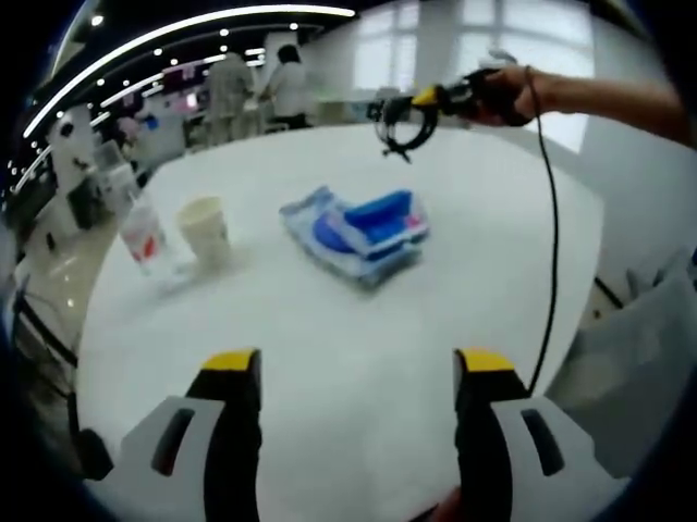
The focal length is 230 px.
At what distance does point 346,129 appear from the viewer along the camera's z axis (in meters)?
0.960

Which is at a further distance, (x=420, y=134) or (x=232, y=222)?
(x=232, y=222)

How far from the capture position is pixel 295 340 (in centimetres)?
21.3

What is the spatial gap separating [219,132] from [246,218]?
8.210ft

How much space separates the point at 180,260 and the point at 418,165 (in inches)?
24.71

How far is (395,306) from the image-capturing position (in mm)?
252

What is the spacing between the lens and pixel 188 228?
0.729ft

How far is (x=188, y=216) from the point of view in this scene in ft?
0.763

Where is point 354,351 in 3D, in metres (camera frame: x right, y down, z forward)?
(-0.002, 0.090, 0.208)

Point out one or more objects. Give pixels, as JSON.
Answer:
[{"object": "black cable coil", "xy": [405, 124]}]

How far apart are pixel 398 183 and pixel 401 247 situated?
257 mm

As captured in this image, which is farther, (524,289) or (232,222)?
(232,222)

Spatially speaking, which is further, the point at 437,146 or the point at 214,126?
the point at 214,126

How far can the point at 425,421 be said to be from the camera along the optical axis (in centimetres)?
15.6

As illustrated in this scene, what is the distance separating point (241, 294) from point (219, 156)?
698mm

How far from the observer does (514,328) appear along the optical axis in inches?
8.88

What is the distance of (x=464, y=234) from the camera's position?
0.367 m

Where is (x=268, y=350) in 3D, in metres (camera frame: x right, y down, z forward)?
(-0.086, 0.092, 0.202)
